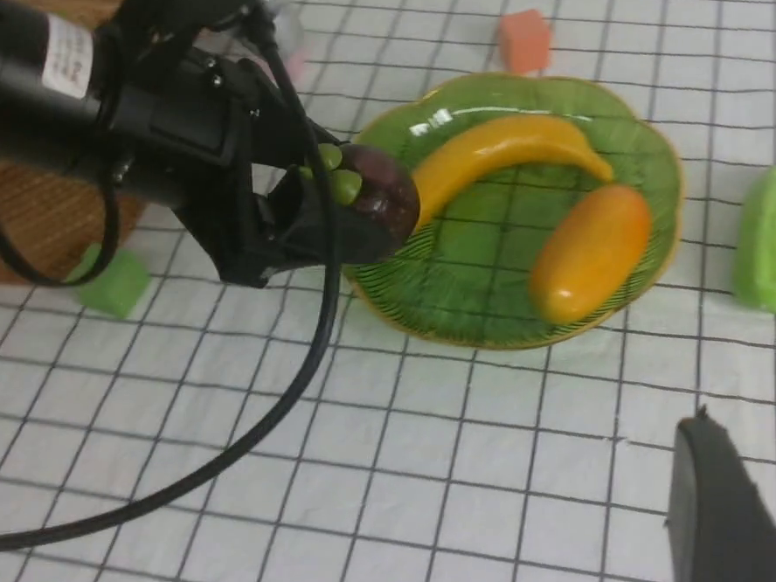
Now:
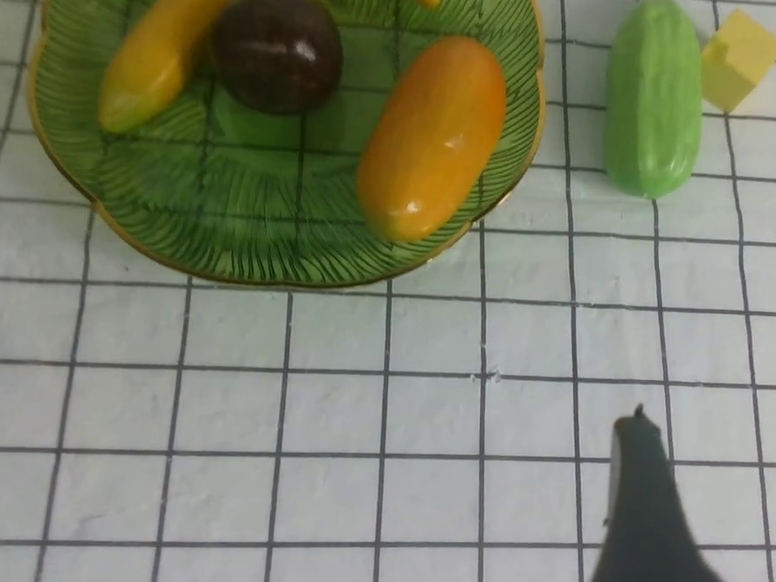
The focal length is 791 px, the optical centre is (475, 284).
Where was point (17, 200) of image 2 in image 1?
[304, 289]
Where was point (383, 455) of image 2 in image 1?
[528, 492]
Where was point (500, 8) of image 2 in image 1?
[655, 174]
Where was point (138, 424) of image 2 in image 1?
[354, 447]
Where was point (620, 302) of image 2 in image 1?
[740, 395]
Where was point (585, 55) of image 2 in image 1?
[724, 209]
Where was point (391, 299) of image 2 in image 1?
[546, 374]
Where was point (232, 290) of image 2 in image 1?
[432, 358]
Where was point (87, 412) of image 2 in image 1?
[322, 435]
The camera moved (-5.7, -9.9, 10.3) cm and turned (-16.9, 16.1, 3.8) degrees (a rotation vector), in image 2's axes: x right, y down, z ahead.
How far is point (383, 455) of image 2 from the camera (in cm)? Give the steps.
Match in image 1: (528, 492)
Lens distortion: small
Corrected for the turn = (528, 492) rotated by (16.9, -16.1, -3.8) degrees = (309, 258)
Disparity in y = 258 - 455 = -197 px
Pixels from centre = 258 - 284 = -26 px
Depth = (focal length × move down - pixels from centre × move ahead) / disparity = (791 × (-9.9) - (-26) × 10.3) / (-197) = (-7830.9 - (-267.8)) / (-197) = -7563.1 / (-197) = 38.4 cm
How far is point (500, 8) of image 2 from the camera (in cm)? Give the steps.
Match in image 1: (655, 174)
Lens distortion: small
Corrected for the turn = (655, 174) rotated by (16.9, -16.1, -3.8) degrees = (418, -83)
Disparity in y = -83 - 8 = -91 px
Pixels from centre = -83 - 284 = -367 px
Depth = (focal length × move down - pixels from centre × move ahead) / disparity = (791 × (-9.9) - (-367) × 10.3) / (-91) = (-7830.9 - (-3780.1)) / (-91) = -4050.8 / (-91) = 44.5 cm
